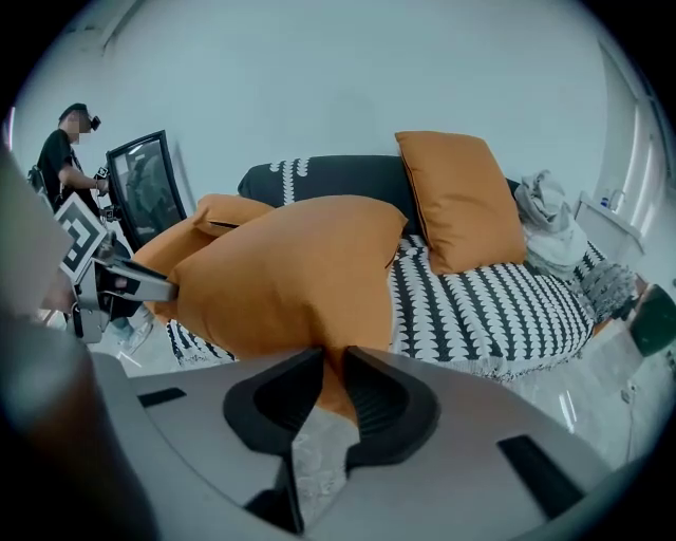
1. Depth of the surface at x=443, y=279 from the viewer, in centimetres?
Around 38.2 centimetres.
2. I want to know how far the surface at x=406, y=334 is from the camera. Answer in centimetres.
Approximately 27.9 centimetres.
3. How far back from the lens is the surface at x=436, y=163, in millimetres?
That's 396 millimetres.
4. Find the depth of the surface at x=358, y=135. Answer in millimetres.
Around 516 millimetres.
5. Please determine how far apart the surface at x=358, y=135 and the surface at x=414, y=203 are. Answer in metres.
roughly 0.348 metres
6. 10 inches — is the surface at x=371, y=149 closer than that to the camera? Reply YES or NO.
NO
